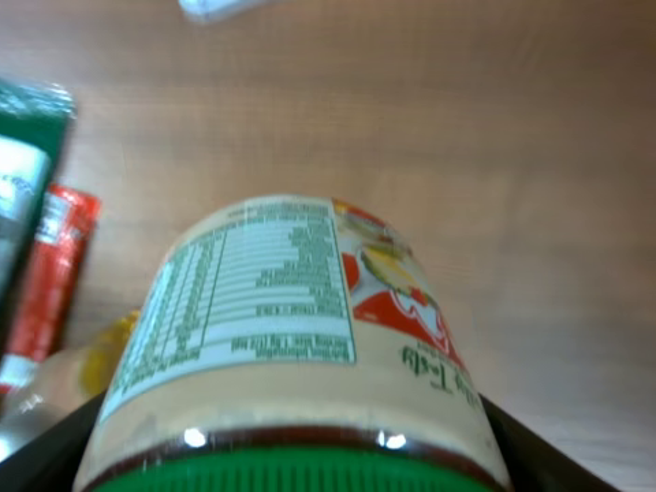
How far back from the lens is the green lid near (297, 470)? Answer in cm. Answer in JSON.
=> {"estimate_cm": 5.3}
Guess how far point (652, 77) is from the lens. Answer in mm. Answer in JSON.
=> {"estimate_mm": 324}
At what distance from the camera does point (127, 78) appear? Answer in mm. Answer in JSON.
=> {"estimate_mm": 302}
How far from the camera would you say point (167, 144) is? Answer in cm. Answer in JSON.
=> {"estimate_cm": 30.6}
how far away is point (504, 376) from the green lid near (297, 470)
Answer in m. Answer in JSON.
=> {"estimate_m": 0.312}
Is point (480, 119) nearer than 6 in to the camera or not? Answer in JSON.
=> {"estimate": false}
